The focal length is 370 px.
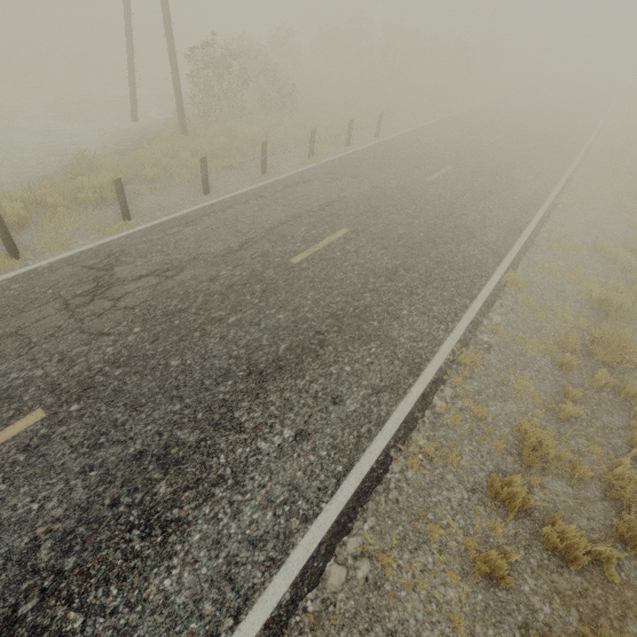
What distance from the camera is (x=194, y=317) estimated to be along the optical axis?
20.7 feet

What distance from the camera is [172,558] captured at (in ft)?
11.9

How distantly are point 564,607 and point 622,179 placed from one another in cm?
1819

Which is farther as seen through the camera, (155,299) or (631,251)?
(631,251)

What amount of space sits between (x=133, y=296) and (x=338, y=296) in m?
3.84

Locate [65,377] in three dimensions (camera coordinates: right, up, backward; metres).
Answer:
(-3.61, -0.85, -5.06)

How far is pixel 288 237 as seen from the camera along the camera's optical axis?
8.85 meters

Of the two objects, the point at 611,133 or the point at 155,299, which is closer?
the point at 155,299

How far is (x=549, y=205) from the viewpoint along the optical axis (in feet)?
41.9

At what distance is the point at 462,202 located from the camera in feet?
38.8

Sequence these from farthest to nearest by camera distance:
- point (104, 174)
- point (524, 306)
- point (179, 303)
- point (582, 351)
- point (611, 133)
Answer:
1. point (611, 133)
2. point (104, 174)
3. point (524, 306)
4. point (582, 351)
5. point (179, 303)

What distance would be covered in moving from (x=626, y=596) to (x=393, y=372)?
144 inches

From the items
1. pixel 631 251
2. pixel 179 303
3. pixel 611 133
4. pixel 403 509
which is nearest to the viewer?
pixel 403 509

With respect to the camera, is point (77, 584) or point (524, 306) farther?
point (524, 306)

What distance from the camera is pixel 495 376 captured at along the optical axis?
21.4 feet

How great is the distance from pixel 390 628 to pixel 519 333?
229 inches

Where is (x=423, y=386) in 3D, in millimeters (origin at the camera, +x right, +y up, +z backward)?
(1673, -1105, -5922)

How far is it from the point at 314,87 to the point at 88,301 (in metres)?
22.6

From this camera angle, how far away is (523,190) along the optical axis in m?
13.4

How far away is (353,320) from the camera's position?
6.84m

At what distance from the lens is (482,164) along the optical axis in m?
15.0
